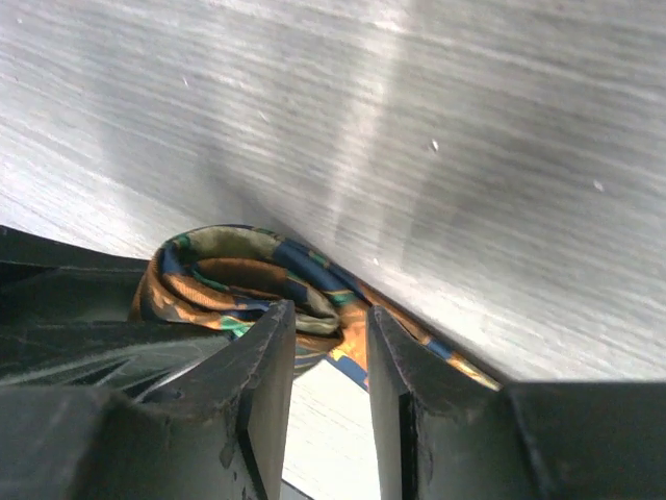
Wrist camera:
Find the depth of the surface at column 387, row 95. roughly 13.0 centimetres
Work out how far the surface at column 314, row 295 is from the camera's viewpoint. roughly 17.4 centimetres
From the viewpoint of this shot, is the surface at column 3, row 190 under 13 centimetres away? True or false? false
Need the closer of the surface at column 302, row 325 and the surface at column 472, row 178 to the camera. the surface at column 472, row 178
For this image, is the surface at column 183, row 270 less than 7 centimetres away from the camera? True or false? false
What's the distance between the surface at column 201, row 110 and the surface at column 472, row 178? roughly 10.3 centimetres
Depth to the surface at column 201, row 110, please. roughly 17.0 centimetres
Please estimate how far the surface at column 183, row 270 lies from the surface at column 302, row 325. roughly 4.7 centimetres
